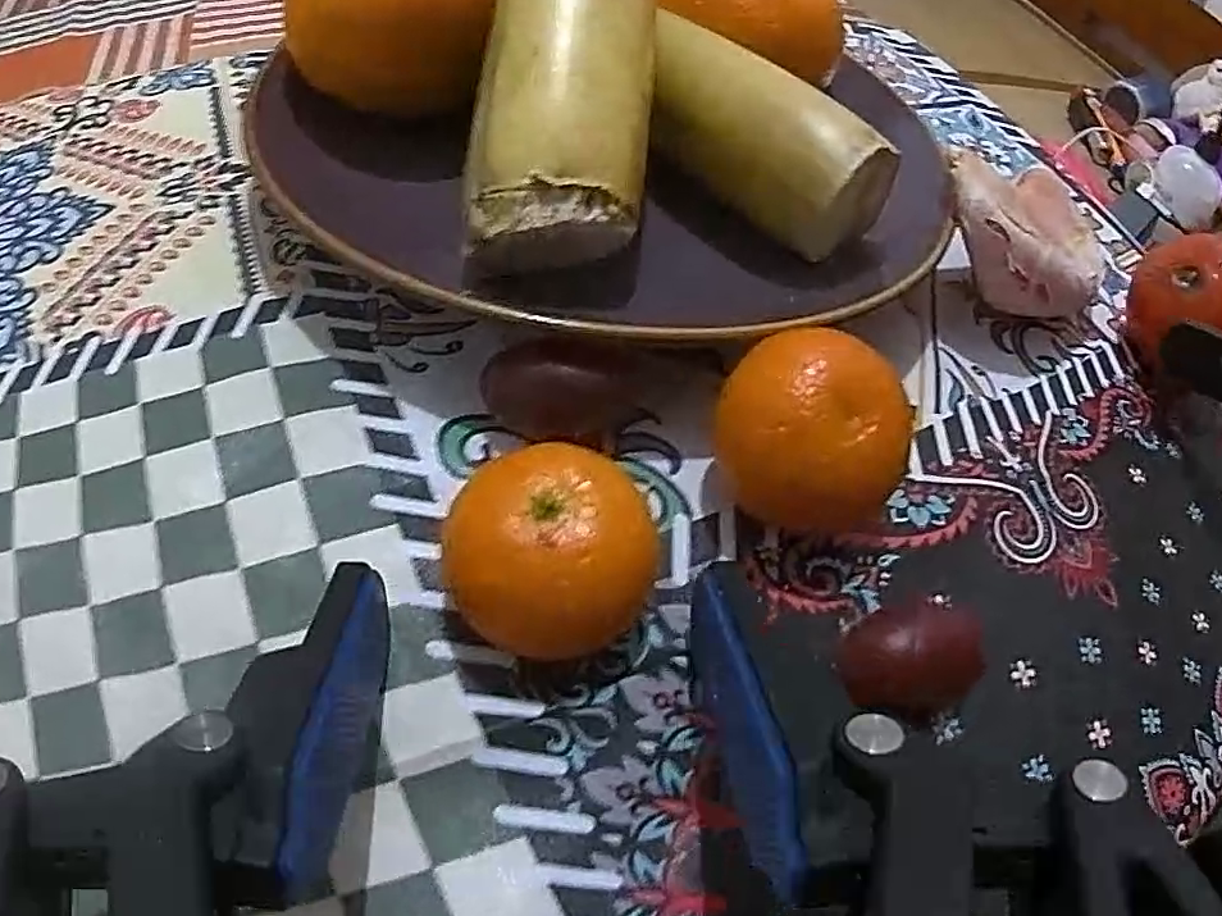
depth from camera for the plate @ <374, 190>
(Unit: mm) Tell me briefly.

185 millimetres, roughly.

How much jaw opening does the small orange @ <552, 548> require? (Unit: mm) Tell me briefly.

32 millimetres or so.

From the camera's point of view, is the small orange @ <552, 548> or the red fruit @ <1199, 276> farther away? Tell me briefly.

The red fruit is more distant.

